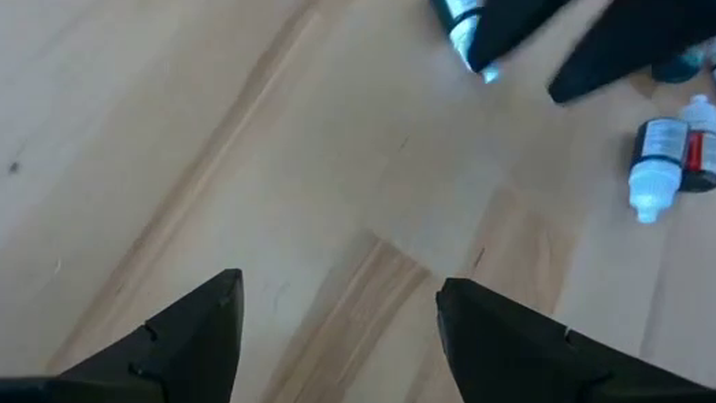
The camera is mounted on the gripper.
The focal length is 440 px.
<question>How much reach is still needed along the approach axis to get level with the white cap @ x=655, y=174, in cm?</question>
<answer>8.4 centimetres</answer>
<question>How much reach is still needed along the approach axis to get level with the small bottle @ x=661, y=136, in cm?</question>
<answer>9.4 centimetres</answer>
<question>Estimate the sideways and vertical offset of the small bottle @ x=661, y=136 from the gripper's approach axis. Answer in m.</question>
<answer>Right 0.144 metres, up 0.022 metres</answer>
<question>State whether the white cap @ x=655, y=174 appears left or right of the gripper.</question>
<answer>Right</answer>
